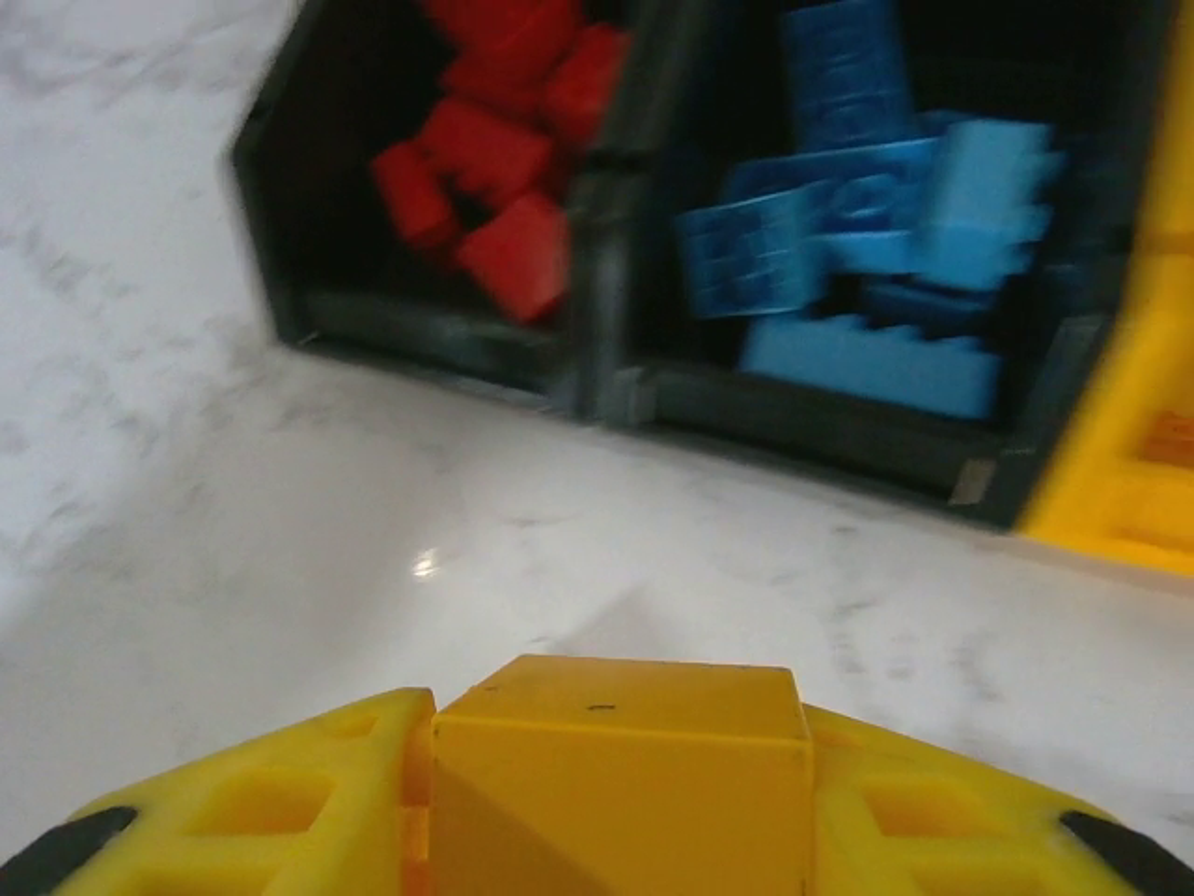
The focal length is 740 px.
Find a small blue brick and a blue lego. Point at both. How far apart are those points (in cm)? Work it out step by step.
Small blue brick: pixel (997, 163), depth ≈ 18.7 cm
Blue lego: pixel (752, 252), depth ≈ 21.4 cm
Gap in the image plane ≈ 5.9 cm
Depth gap = 21.4 - 18.7 = 2.7 cm
Total distance = √(gap in the image plane² + depth gap²) = √(5.9² + 2.7²) = 6.5 cm
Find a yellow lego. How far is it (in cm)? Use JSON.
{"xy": [573, 775], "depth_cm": 7.3}
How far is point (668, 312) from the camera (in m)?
0.213
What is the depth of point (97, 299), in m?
0.321
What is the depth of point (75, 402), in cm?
30.8
